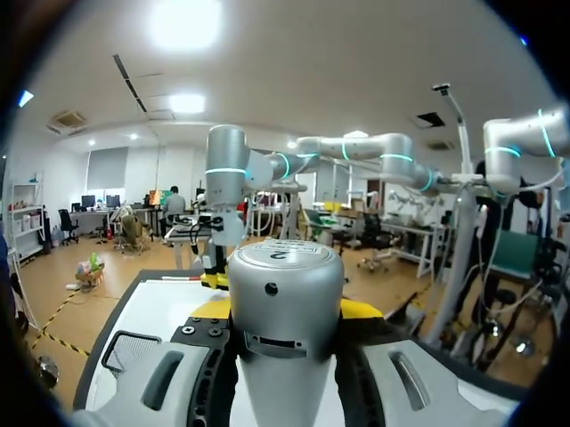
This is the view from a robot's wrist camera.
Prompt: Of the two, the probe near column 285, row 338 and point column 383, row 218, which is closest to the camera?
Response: It looks like the probe near column 285, row 338 is nearer.

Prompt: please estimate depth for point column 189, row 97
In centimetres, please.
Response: About 215.3 centimetres from the camera.

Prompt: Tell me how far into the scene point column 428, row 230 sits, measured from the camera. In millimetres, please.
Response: Its depth is about 2376 millimetres.

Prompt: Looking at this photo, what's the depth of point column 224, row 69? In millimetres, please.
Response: The depth is 1681 millimetres.

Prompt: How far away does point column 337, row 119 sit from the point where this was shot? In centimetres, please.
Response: That's 317.0 centimetres.

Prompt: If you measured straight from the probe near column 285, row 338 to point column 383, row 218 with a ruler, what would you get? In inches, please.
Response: roughly 143.8 inches

